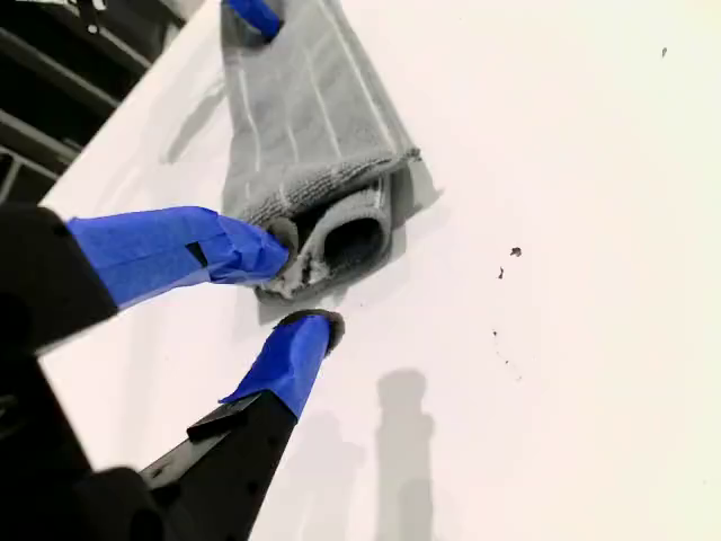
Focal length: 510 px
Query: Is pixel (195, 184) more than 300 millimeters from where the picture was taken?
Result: Yes
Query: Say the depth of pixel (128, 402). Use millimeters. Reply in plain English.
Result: Relative to the camera, pixel (128, 402) sits at a depth of 308 millimeters.
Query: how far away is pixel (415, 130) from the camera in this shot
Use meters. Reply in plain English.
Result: From the viewpoint of this photo, pixel (415, 130) is 0.234 meters away.
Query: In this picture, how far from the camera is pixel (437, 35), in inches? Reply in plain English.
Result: From where the picture was taken, pixel (437, 35) is about 10.0 inches away.
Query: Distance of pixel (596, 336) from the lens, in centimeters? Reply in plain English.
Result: The camera sees pixel (596, 336) at a depth of 14.1 centimeters.
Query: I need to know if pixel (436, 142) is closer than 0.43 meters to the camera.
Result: Yes
